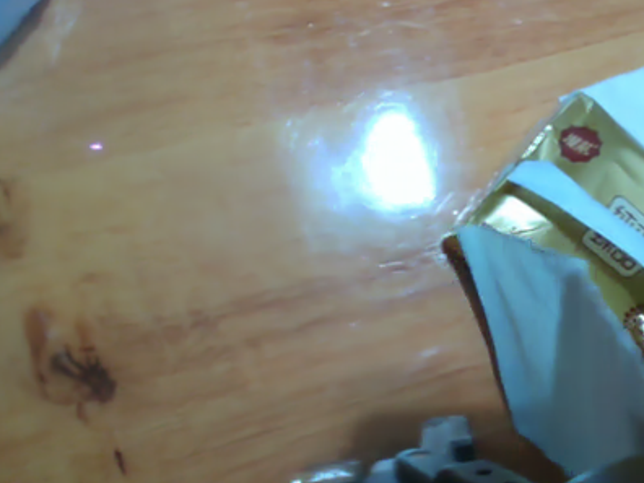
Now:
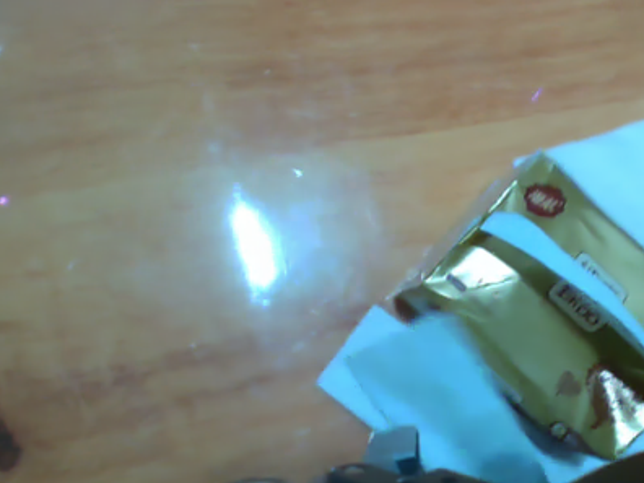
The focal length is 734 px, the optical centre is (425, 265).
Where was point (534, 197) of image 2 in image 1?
[569, 141]
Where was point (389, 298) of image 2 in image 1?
[438, 243]
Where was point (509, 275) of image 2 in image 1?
[542, 222]
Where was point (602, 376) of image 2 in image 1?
[639, 319]
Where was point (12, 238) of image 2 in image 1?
[95, 198]
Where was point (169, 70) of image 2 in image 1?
[222, 31]
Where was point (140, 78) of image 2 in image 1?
[196, 41]
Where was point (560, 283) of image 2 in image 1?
[591, 231]
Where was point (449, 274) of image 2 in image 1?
[484, 222]
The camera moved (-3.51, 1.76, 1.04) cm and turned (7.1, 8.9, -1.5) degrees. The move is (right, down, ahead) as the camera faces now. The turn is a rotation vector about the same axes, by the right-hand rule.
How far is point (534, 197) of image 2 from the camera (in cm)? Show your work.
In image 1: (569, 141)
Lens distortion: small
With the camera's turn undone = (569, 141) rotated by (-7.1, -8.9, 1.5) degrees = (454, 237)
Parallax in x = 454 - 534 = -80 px
Pixels from centre = 454 - 425 = 29 px
Depth = (focal length * move right - pixels from centre * move ahead) / parallax = (734 * (-3.51) - 29 * 1.04) / (-80) = (-2576.34 - 30.16) / (-80) = -2606.5 / (-80) = 32.6 cm
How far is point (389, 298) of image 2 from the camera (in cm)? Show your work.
In image 1: (438, 243)
Lens distortion: small
With the camera's turn undone = (438, 243) rotated by (-7.1, -8.9, 1.5) degrees = (322, 333)
Parallax in x = 322 - 389 = -67 px
Pixels from centre = 322 - 425 = -103 px
Depth = (focal length * move right - pixels from centre * move ahead) / parallax = (734 * (-3.51) - (-103) * 1.04) / (-67) = (-2576.34 - (-107.12)) / (-67) = -2469.22 / (-67) = 36.9 cm
